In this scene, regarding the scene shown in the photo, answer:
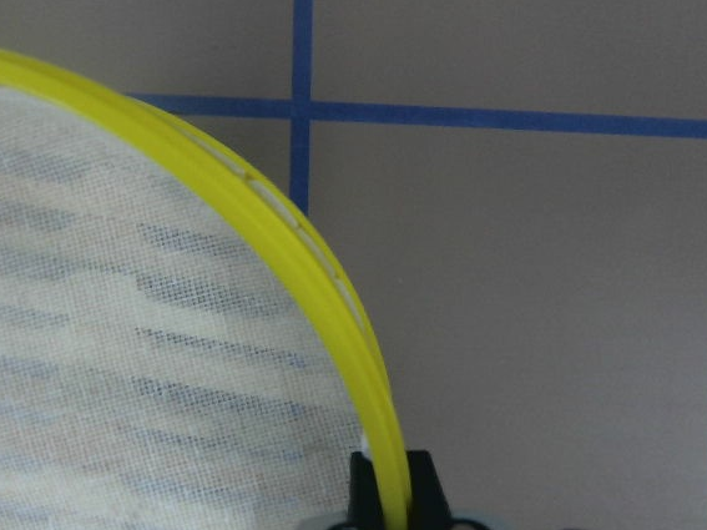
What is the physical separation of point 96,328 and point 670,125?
296mm

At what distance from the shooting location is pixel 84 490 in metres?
0.162

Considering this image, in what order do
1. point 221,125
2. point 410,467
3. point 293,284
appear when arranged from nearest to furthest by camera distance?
1. point 293,284
2. point 410,467
3. point 221,125

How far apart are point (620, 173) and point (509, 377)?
12.3 centimetres

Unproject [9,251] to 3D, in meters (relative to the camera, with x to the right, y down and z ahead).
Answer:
(-0.094, -0.004, 0.156)

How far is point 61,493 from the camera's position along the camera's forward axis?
16.2cm

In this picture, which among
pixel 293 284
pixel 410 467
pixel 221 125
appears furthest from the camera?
pixel 221 125

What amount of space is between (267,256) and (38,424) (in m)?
0.094

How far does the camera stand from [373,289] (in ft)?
0.999

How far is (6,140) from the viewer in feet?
0.485

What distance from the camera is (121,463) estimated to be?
0.161 meters

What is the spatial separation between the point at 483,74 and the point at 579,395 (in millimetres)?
179

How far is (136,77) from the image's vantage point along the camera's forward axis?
30.1 cm

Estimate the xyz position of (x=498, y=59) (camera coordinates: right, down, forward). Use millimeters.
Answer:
(76, -108, 304)

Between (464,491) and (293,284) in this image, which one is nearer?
(293,284)

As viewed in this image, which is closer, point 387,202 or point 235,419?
point 235,419

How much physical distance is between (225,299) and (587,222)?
223 millimetres

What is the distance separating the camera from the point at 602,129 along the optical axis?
1.004 feet

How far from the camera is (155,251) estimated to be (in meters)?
0.154

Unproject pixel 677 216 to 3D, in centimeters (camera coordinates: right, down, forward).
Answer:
(17.3, -2.6, 30.8)

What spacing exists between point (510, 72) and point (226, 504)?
0.251 metres

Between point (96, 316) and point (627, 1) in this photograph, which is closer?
point (96, 316)

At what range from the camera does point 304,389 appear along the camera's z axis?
15.5cm
